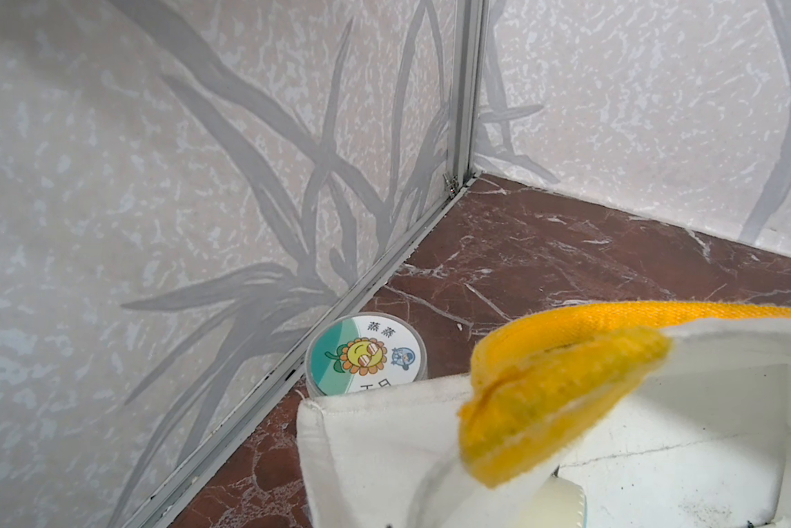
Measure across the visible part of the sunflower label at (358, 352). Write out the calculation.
True size ≈ 7.6 cm
Edges: (309, 359), (422, 344)
Size in pixels = √((422 − 309)² + (359 − 344)²) = 114 px
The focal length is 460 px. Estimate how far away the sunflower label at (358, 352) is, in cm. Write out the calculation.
Distance = focal length × true size / size in pixels = 460 × 7.6 / 114 = 30.7 cm
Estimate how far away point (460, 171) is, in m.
0.703
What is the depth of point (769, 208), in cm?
55.8
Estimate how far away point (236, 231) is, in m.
0.382
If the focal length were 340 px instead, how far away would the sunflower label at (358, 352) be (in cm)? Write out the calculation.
Distance = focal length × true size / size in pixels = 340 × 7.6 / 114 = 22.7 cm
